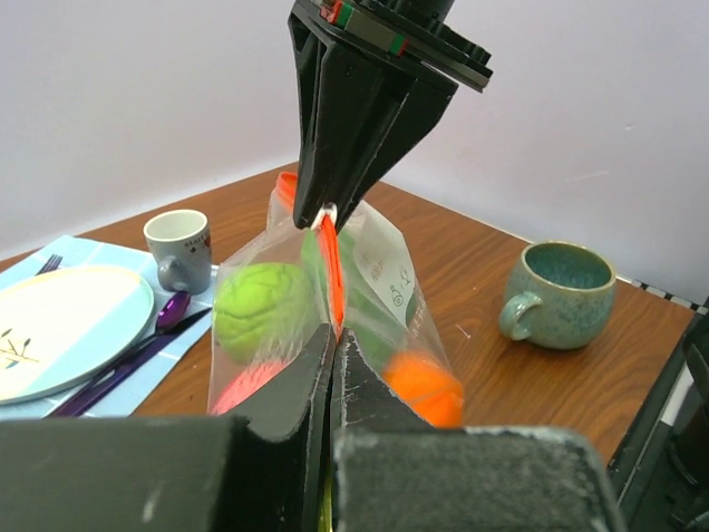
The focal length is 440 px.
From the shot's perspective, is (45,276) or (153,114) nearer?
(45,276)

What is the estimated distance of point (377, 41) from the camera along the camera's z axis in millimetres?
161

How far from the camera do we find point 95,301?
50.9 centimetres

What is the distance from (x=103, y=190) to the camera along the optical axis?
2.190ft

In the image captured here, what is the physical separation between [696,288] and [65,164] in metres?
0.877

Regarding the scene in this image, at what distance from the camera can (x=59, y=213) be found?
638mm

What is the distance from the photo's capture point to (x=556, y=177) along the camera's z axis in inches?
24.73

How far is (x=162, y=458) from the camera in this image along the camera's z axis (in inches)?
1.25

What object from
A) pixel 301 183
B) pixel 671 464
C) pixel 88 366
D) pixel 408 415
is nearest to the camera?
pixel 408 415

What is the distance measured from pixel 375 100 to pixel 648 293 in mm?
518

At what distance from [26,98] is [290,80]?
1.387 ft

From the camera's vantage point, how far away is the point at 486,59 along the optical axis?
18.5 centimetres

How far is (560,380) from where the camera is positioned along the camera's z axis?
420 mm

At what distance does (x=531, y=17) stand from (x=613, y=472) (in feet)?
1.788

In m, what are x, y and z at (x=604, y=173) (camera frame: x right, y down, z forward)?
(0.340, -0.126, 0.579)

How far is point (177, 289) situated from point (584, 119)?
55.6 centimetres

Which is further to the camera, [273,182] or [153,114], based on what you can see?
[273,182]

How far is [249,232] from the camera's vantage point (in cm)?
65.6

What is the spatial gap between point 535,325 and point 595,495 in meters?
0.434

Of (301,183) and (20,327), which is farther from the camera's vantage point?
(20,327)

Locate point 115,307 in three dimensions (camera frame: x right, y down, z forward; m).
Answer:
(-0.275, 0.048, 0.501)

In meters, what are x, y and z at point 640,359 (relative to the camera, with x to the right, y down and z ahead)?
(0.298, 0.097, 0.441)

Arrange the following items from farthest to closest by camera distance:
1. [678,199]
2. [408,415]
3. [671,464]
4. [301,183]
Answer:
[678,199] > [671,464] > [301,183] > [408,415]
